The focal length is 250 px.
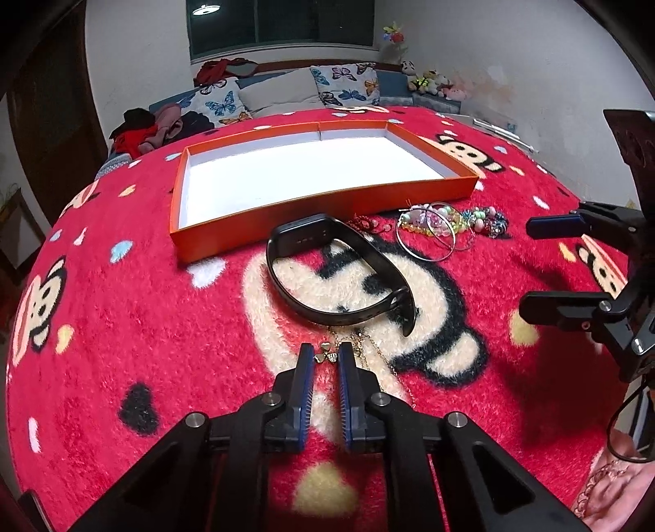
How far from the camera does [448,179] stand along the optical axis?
0.209m

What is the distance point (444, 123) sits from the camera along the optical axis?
0.456m

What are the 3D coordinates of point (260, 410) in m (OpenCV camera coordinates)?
(-0.022, 0.041, 0.072)

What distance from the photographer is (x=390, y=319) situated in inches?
5.65

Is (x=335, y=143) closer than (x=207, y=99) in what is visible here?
Yes

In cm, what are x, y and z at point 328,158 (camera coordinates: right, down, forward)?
(0.0, -15.2, 27.7)

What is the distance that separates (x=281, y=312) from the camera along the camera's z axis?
146 mm

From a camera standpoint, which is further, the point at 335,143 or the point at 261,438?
the point at 335,143

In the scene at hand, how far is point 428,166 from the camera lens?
0.943ft

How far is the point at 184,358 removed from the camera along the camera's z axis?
0.124 metres

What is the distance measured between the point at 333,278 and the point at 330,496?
127 mm

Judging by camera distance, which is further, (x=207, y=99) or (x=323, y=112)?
(x=207, y=99)

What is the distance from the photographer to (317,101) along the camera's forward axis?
150.3cm

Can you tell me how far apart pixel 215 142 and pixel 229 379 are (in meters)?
0.286

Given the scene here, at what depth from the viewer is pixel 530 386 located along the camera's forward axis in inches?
4.34

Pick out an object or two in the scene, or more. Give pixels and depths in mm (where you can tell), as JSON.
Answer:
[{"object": "orange tray", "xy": [328, 201], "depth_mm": 178}, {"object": "gold necklace", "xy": [326, 352]}]

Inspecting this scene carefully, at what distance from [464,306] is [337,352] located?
9.2cm

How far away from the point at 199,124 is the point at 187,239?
143.7 centimetres
